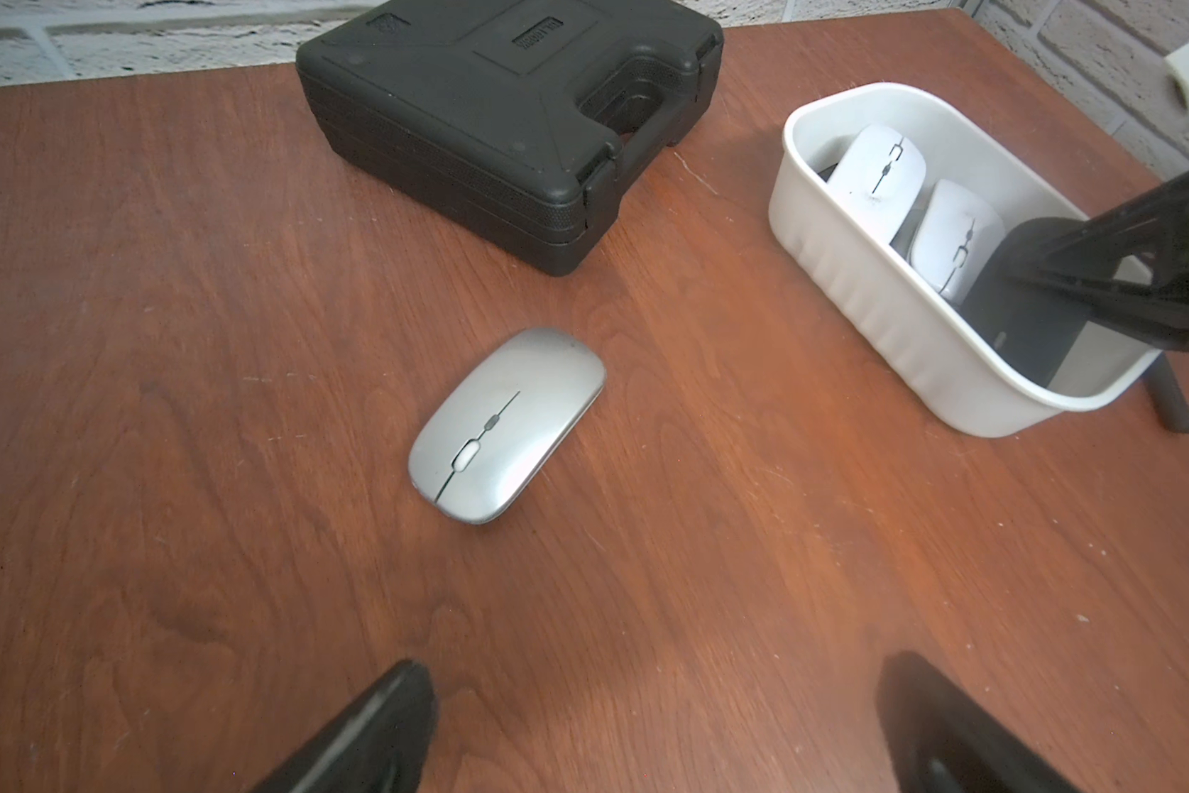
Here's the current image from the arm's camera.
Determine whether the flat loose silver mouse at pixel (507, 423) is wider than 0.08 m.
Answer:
no
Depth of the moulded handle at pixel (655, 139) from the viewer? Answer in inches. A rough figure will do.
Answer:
approx. 13 in
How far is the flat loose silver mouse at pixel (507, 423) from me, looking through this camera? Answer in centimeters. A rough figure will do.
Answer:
approx. 23 cm
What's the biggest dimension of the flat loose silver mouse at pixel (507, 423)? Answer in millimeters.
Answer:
approx. 107 mm
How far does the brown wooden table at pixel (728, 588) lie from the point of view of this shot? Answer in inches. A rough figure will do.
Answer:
approx. 9 in
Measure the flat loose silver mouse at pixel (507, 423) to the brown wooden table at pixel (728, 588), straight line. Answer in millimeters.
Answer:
approx. 133 mm
